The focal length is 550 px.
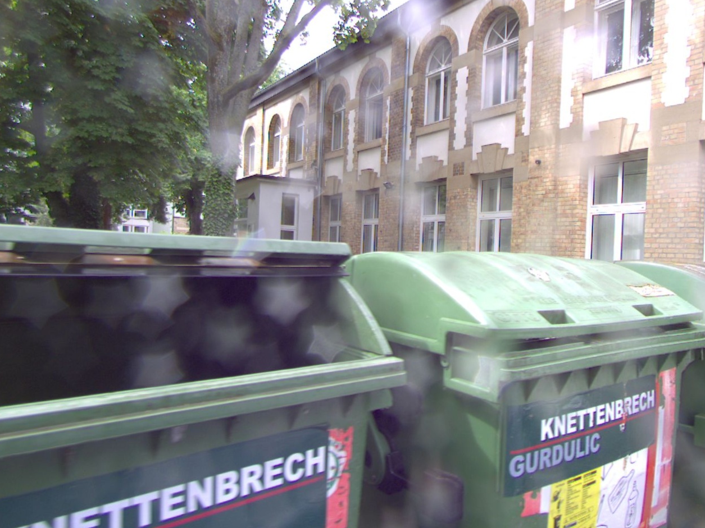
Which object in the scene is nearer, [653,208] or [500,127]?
[653,208]

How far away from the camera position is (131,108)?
43.3ft

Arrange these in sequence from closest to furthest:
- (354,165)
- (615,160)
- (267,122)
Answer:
(615,160) < (354,165) < (267,122)

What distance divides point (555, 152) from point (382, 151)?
587 cm

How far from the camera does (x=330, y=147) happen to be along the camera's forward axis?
17996mm

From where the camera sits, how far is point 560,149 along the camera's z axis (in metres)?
10.3

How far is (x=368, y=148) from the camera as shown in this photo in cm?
1617

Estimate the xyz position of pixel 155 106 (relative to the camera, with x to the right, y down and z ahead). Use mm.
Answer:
(-5567, -4283, 15735)

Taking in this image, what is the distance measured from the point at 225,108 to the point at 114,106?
4178 millimetres

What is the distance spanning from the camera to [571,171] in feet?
33.3

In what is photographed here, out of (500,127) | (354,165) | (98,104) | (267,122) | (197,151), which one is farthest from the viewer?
(197,151)

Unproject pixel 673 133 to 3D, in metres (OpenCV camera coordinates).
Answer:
(5.03, -1.96, 8.51)

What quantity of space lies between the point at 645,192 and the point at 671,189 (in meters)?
0.43

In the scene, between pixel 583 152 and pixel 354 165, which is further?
pixel 354 165

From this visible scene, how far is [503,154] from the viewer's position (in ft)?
37.9

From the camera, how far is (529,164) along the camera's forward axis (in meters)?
10.9

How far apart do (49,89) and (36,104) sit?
272 cm

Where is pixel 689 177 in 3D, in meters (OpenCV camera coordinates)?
(5.16, -1.27, 8.33)

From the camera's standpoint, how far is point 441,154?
13.4m

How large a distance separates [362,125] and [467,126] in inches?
197

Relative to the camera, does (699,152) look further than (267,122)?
No

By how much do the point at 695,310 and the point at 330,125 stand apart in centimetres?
1722

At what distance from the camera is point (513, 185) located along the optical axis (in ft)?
37.0
